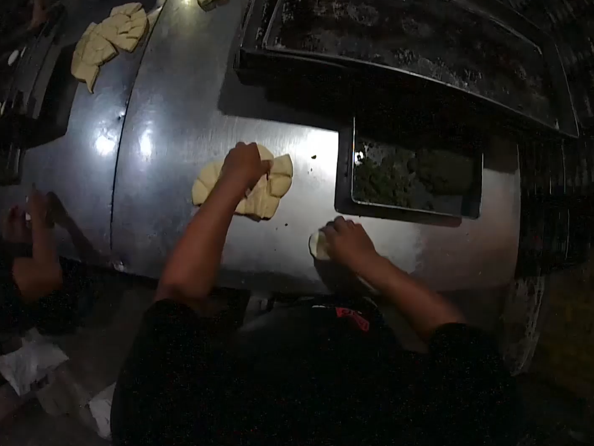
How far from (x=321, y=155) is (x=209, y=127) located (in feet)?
0.898

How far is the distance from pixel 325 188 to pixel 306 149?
99 mm

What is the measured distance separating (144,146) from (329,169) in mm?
472

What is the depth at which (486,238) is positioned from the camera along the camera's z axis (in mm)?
639

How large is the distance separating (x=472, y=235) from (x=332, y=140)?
19.43 inches

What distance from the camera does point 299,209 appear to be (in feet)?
1.905

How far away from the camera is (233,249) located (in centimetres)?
58.1

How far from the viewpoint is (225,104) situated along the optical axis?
1.822 ft

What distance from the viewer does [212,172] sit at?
0.537m

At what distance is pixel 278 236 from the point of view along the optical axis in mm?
580

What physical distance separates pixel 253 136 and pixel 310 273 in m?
0.339

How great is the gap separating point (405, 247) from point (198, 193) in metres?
0.500

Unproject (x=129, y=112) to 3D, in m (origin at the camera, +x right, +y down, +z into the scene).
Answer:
(-0.463, -0.301, 0.552)

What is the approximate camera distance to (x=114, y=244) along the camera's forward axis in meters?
0.564

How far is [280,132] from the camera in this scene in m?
0.572

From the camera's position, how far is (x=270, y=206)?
54.3cm

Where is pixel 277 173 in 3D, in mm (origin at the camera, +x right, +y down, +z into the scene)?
(-41, -104, 543)

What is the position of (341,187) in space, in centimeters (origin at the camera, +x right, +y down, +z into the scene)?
(10.4, -8.2, 59.0)
